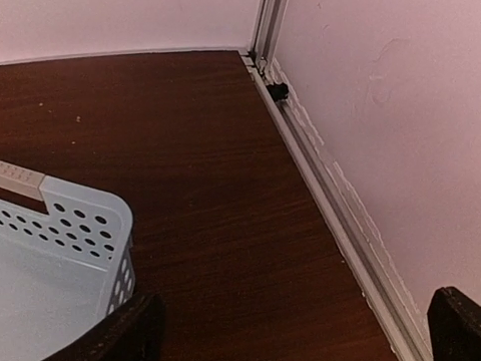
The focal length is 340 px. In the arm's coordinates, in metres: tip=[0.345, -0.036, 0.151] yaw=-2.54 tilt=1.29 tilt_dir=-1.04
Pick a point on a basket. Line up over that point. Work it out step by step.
Basket: at (48, 275)
Spot straight below the gripper: below the picture
Gap right in the picture ≈ -0.156 m
Gap up in the picture ≈ 0.044 m
Picture right, in the arm's axes = (cos(yaw), sin(yaw)) = (cos(-2.54), sin(-2.54)) = (-0.824, -0.566)
Picture up, in the arm's axes = (-sin(yaw), cos(yaw)) = (0.566, -0.824)
Move = gap right * picture right + gap up * picture up = -0.156 * (-0.824, -0.566) + 0.044 * (0.566, -0.824) = (0.153, 0.052) m
Goal = tip + move = (0.345, -0.036) + (0.153, 0.052) = (0.498, 0.016) m
Length of the move = sqrt(0.153^2 + 0.052^2) = 0.162 m
Lined up already (within 0.02 m)? 0.162 >= 0.02, so no
